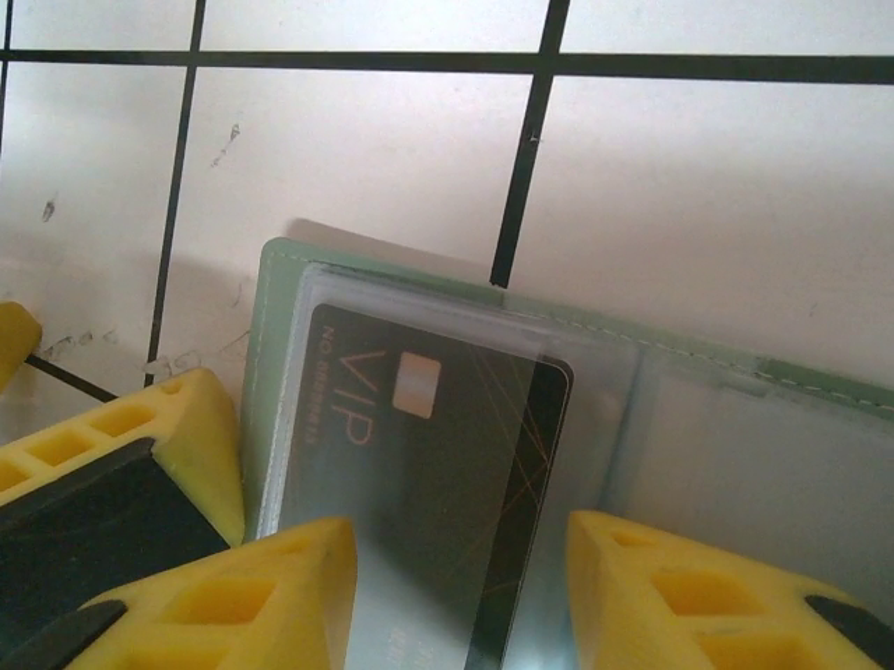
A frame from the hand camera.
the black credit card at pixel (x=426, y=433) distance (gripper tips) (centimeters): 2.2
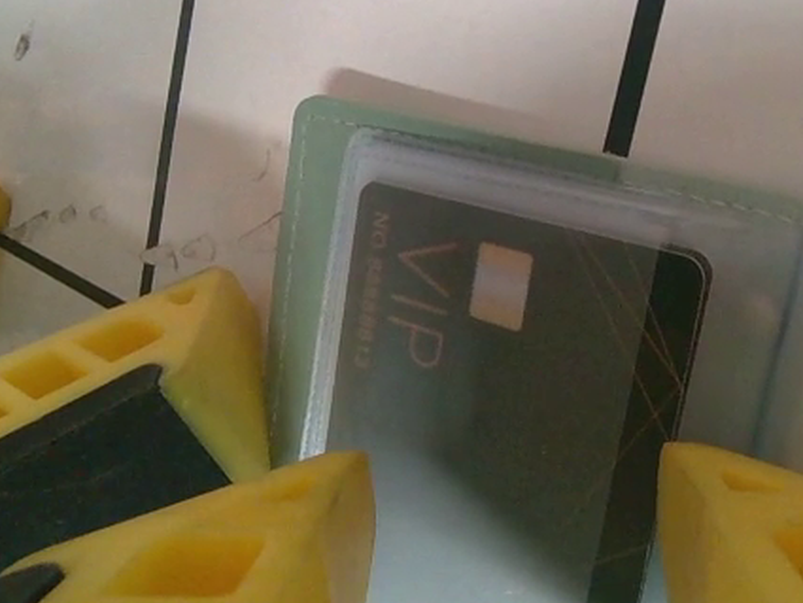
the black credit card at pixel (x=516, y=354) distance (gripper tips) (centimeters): 1.8
